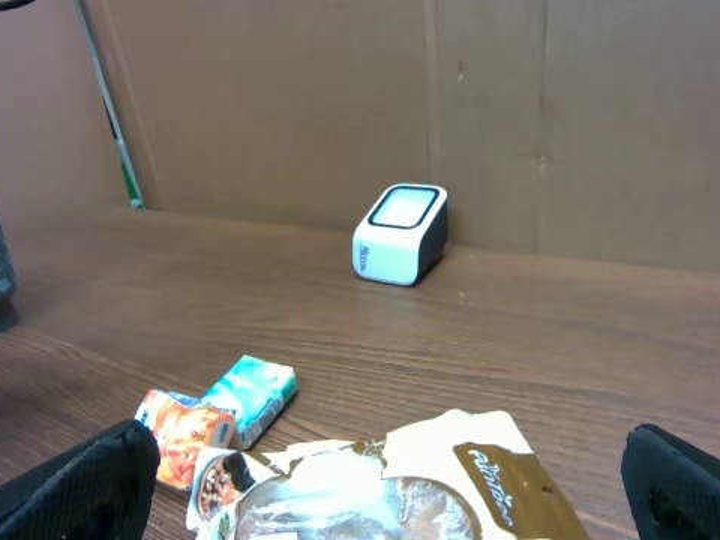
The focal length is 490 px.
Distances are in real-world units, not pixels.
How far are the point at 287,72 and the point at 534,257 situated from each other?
446mm

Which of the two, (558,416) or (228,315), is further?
(228,315)

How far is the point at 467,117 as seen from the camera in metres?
0.60

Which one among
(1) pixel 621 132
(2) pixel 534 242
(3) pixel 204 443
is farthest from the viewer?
(2) pixel 534 242

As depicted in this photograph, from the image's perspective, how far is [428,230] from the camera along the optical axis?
566mm

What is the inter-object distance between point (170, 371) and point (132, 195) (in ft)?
2.38

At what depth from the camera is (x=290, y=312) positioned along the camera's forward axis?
0.55 meters

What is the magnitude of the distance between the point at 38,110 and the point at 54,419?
0.77 meters

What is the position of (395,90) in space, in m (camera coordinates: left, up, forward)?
(-0.048, 0.238, 0.643)

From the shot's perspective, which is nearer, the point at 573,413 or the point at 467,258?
the point at 573,413

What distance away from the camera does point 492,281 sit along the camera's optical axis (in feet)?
1.84

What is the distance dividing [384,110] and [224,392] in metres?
0.44

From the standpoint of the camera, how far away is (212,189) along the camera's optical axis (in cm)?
92.6

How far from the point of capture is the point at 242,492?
11.95 inches

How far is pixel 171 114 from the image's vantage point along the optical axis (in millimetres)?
904

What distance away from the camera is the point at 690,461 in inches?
2.81

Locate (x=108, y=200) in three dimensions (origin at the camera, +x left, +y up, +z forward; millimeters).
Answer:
(543, 152, 1090)

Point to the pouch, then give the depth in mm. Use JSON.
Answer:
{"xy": [482, 473], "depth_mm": 281}
